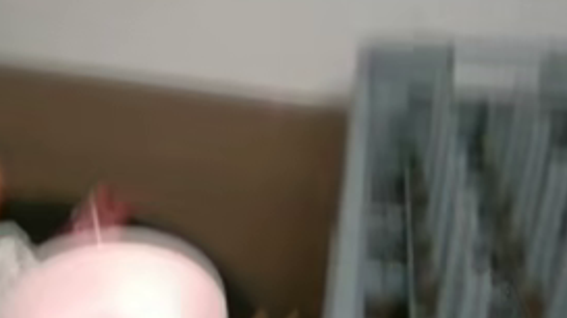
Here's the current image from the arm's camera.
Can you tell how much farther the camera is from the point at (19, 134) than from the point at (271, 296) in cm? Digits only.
17.3

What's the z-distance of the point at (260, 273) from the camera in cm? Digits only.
45.5

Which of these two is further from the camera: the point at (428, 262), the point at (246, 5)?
point at (246, 5)

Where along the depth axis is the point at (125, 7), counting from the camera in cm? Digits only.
68.2

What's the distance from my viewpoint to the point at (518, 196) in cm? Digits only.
50.5

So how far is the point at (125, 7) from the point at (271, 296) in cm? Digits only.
38.1

